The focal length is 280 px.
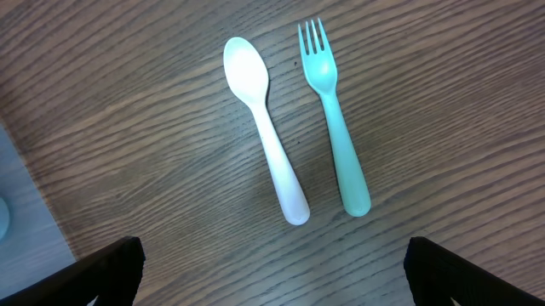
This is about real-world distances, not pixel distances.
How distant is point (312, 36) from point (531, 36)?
0.165 meters

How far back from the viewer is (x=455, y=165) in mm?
222

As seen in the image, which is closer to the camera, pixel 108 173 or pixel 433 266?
pixel 433 266

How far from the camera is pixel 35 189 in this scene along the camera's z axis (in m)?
0.252

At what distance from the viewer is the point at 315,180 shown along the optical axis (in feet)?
0.762

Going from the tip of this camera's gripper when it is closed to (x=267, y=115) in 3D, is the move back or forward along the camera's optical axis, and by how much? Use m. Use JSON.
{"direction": "forward", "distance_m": 0.130}

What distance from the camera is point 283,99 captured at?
228mm

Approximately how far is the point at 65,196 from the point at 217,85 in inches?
6.90

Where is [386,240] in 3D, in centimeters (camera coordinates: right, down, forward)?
(9.8, 7.5, 23.3)

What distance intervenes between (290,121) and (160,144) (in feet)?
0.375

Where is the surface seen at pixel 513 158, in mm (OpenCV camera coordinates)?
(194, 5, 218)

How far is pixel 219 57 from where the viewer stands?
0.750 ft

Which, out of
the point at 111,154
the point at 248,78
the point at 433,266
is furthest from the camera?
the point at 111,154

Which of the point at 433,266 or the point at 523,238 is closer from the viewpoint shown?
the point at 433,266

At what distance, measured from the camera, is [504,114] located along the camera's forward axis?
0.216 meters

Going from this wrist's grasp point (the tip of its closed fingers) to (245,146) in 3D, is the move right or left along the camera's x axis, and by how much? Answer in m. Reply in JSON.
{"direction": "left", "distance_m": 0.020}

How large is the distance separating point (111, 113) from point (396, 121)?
0.791 ft

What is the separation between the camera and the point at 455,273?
6.9cm

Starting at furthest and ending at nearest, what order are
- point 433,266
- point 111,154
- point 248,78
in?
point 111,154 > point 248,78 > point 433,266

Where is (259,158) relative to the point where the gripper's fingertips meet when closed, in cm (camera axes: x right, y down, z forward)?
(-0.9, -2.9, 13.9)

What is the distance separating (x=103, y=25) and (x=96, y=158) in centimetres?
11.6

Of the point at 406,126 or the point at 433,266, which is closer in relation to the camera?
the point at 433,266

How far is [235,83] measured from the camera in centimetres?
22.1

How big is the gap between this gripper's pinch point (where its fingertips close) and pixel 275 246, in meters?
0.154

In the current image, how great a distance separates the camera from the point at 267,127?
0.224 meters

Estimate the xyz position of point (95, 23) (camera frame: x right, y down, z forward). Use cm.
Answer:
(-14.9, -11.0, 23.4)

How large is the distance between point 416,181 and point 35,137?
336 millimetres
